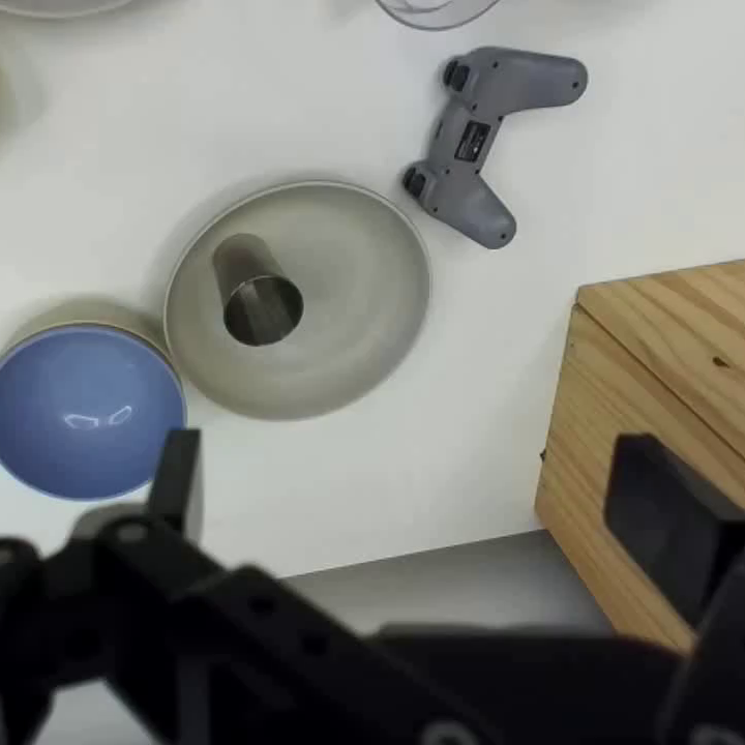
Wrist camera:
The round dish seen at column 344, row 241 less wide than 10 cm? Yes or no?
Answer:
no
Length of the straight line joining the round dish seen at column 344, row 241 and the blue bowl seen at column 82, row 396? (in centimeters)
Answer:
approx. 25.1 cm
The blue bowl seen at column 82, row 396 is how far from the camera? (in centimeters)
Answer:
approx. 62.3 cm
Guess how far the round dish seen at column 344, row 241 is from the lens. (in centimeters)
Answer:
approx. 62.7 cm
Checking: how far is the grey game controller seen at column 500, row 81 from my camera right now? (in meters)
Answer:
approx. 0.544 m
